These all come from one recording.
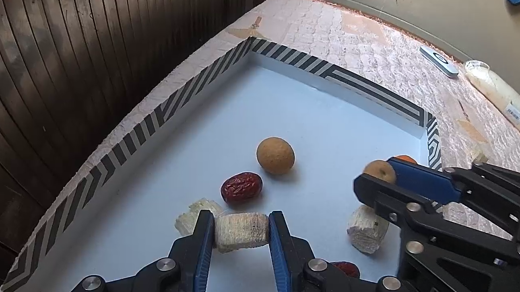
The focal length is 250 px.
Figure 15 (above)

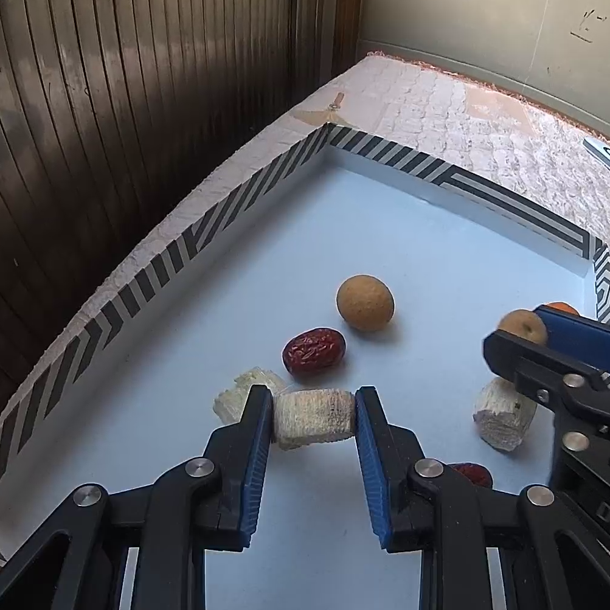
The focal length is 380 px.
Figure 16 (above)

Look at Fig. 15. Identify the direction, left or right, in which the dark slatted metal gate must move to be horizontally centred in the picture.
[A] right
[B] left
[A]
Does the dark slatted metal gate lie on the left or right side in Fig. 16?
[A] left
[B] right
[A]
